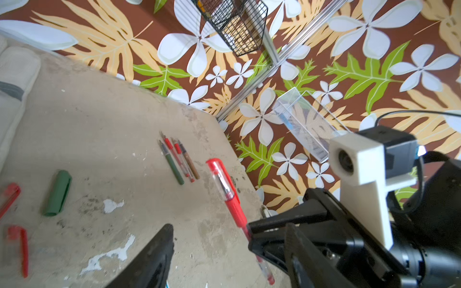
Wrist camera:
gripper lateral delta to the dark green pen located at 165,151 = 161mm to the left
end effector advance needed to reach the dark green pen located at 165,151 = 293mm
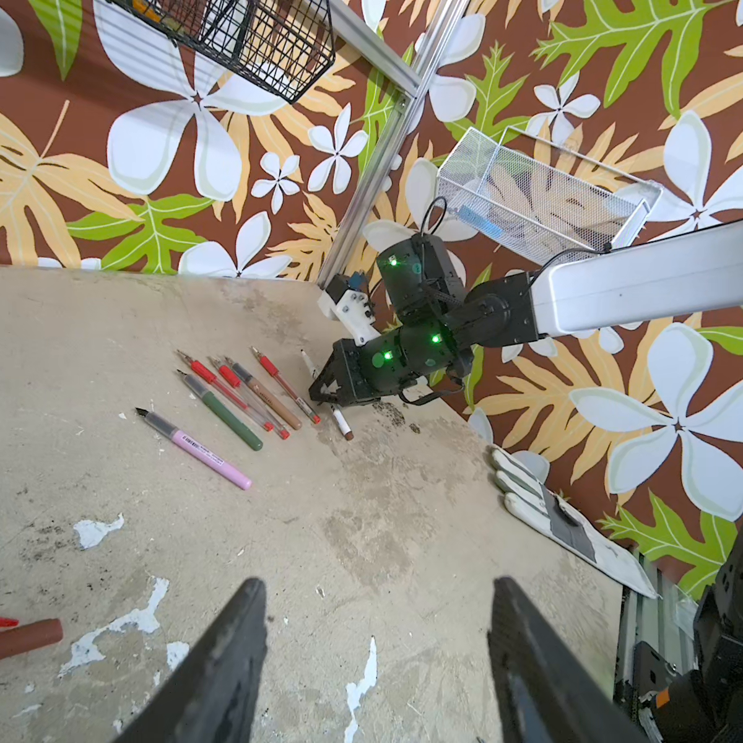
gripper lateral delta to the dark green pen located at 193,382 = 195mm to the left
end effector advance needed to reach the dark green pen located at 193,382 = 323mm
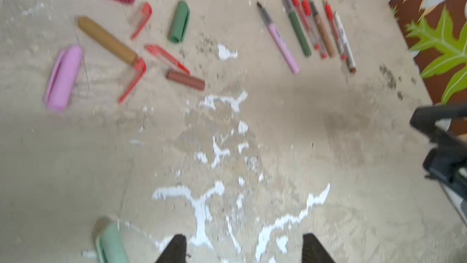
gripper lateral delta to the pink pen located at 280,42 = 55mm to the right
end effector advance needed to reach the pink pen located at 280,42 = 312mm
